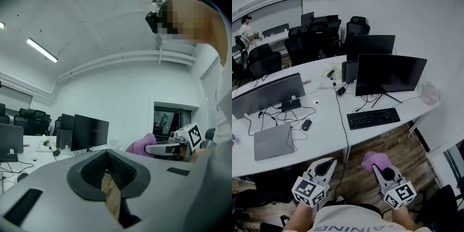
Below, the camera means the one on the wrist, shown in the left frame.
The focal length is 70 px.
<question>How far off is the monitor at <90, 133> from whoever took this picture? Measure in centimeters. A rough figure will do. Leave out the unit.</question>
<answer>76</answer>
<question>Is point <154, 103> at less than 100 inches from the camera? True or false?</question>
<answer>true</answer>
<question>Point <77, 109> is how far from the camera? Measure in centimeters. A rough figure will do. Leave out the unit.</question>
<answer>206</answer>
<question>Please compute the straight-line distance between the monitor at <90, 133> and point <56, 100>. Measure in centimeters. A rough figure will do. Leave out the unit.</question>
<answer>340</answer>
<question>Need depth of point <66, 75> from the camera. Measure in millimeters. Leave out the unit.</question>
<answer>2204</answer>
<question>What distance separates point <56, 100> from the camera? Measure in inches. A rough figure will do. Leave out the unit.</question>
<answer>104</answer>
